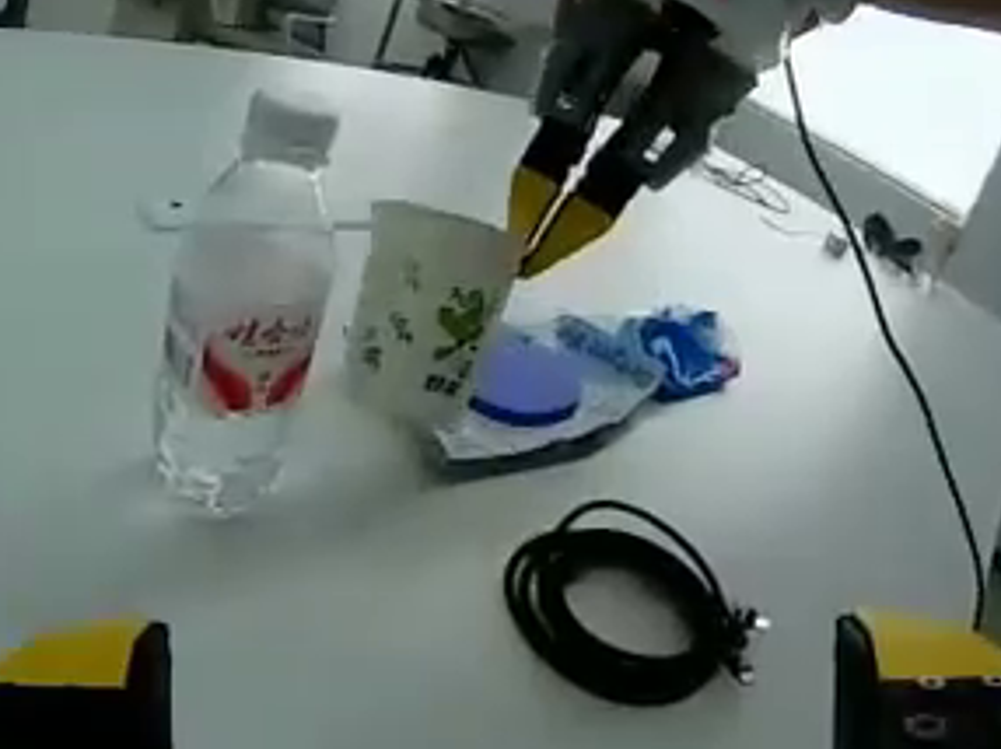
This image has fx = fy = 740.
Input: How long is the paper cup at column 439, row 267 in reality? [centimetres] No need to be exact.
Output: 8 centimetres.
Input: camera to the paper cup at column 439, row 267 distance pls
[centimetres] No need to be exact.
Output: 28 centimetres.
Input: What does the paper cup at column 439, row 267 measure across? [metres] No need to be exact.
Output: 0.05 metres.
